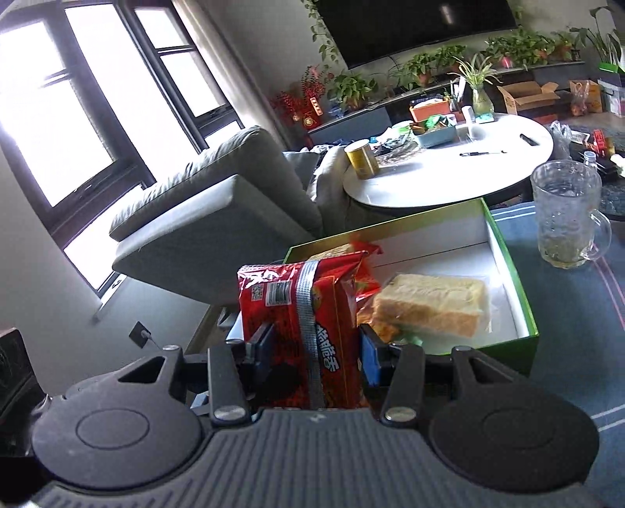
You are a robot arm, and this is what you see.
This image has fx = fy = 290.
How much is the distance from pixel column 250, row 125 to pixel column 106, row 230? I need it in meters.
1.49
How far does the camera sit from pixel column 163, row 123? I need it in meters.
1.53
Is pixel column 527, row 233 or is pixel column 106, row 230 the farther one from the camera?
pixel column 106, row 230
